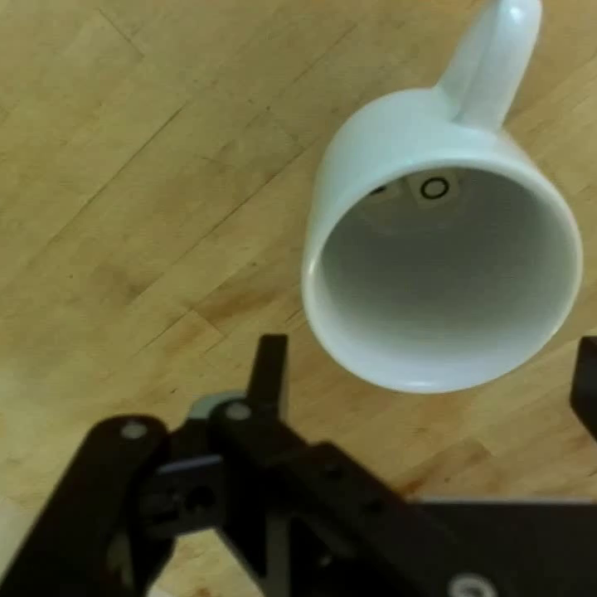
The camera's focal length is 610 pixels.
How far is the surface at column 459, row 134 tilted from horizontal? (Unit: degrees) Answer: around 87°
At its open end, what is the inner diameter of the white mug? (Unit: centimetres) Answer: around 7.5 centimeters
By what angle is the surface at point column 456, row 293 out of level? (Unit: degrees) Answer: around 90°
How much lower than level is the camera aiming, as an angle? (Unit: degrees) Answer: around 57°
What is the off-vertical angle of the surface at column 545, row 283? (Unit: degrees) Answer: around 8°
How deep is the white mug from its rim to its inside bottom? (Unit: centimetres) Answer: around 9.1 centimeters
